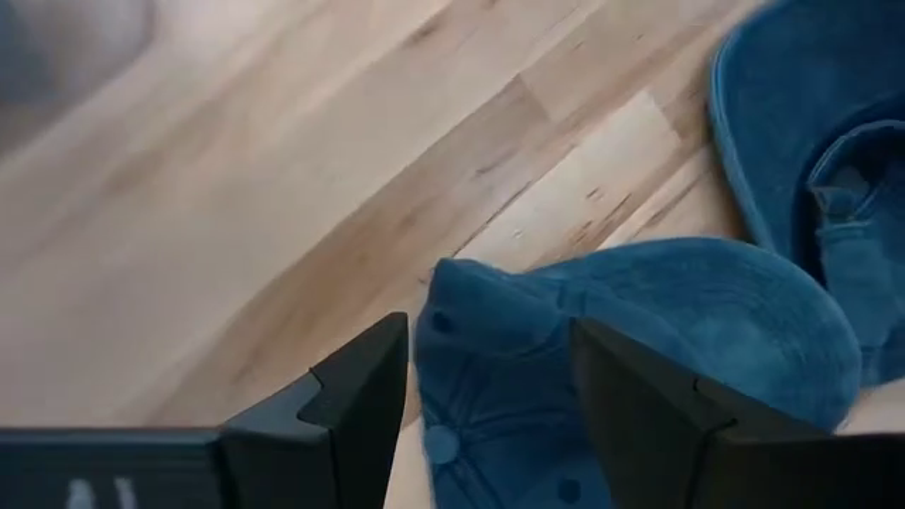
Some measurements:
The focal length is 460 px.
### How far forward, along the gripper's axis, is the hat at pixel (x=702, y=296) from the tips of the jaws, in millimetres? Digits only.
91

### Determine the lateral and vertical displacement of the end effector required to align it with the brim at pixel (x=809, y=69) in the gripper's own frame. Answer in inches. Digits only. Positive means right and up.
(6.8, 2.7)

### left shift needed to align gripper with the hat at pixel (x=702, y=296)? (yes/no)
no

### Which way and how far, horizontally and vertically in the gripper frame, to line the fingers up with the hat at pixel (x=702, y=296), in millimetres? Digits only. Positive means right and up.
(100, -30)

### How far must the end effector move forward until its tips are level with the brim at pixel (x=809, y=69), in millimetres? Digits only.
158

